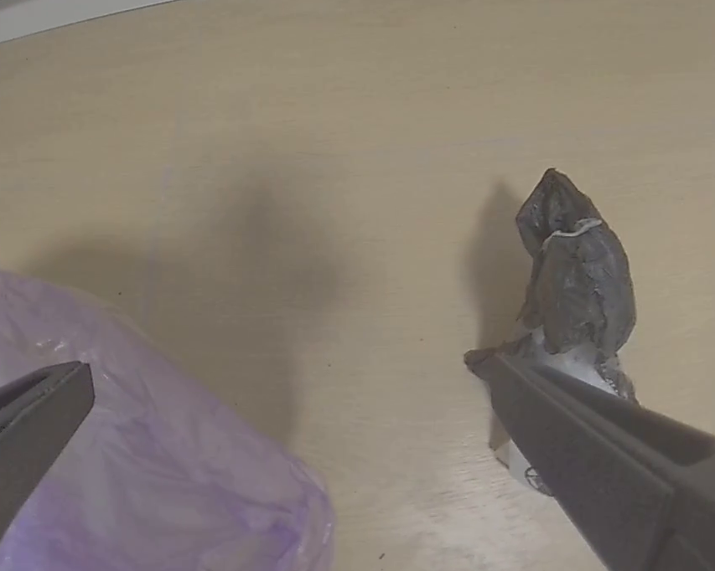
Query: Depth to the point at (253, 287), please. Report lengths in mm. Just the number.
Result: 362
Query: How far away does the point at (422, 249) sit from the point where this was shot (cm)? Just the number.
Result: 35.9
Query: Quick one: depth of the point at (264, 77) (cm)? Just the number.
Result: 40.9
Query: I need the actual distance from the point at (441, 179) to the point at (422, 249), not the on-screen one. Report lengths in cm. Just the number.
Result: 6.5
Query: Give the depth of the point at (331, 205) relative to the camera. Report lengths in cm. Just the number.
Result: 37.3
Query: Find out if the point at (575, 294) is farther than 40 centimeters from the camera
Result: nope
